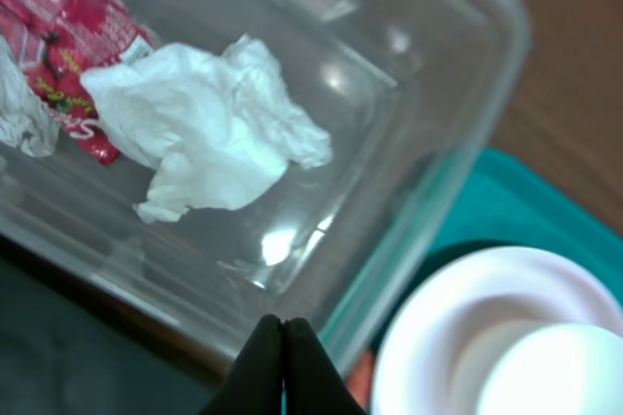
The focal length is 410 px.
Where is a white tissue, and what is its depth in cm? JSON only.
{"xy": [202, 117], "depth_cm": 19.9}
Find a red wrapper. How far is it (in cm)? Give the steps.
Pixel: (72, 30)
Edge pixels: (25, 73), (118, 2)
Span in the image = sqrt((118 - 25)^2 + (73 - 2)^2) = 117 px
True span: about 5.9 cm
Distance = focal length * true span / span in the image = 410 * 5.9 / 117 = 20.7 cm
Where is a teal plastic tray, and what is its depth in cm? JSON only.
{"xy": [512, 211], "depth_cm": 27.6}
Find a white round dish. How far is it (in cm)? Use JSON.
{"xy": [504, 284], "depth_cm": 26.5}
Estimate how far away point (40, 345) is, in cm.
23.3
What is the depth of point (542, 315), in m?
0.268
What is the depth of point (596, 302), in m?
0.266
